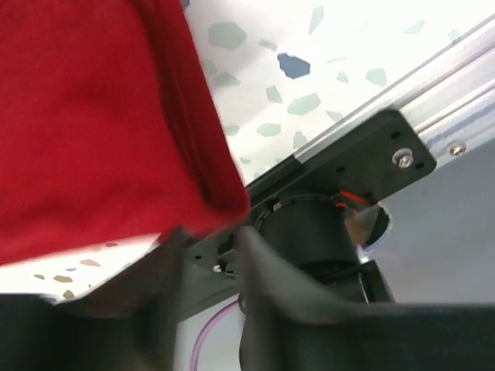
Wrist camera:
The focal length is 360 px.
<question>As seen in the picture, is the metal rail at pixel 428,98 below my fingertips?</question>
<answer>No.</answer>
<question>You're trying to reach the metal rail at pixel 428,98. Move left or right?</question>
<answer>From what I can see, right.</answer>
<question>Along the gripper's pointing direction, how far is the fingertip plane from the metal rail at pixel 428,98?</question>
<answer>About 10.3 cm along the axis.</answer>
